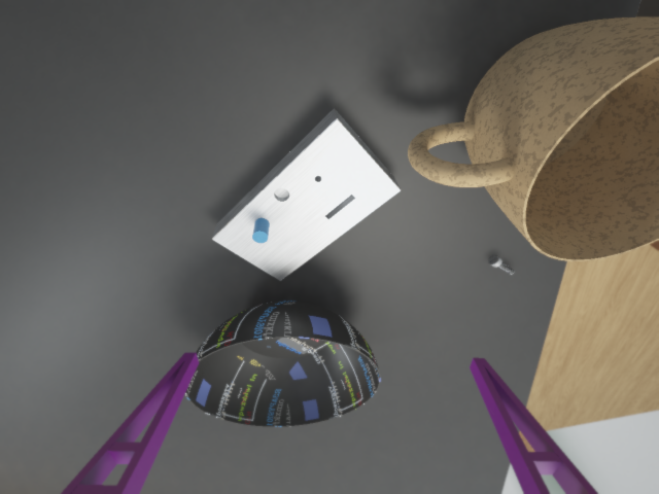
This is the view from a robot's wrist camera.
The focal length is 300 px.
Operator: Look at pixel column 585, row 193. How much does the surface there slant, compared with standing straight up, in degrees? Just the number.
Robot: 5
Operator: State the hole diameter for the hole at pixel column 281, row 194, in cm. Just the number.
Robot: 1
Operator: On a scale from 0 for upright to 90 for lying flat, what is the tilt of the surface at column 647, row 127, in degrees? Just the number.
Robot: 7
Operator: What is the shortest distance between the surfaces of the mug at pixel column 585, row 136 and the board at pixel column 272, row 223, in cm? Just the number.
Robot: 2
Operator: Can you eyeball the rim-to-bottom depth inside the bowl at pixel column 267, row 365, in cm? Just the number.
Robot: 6
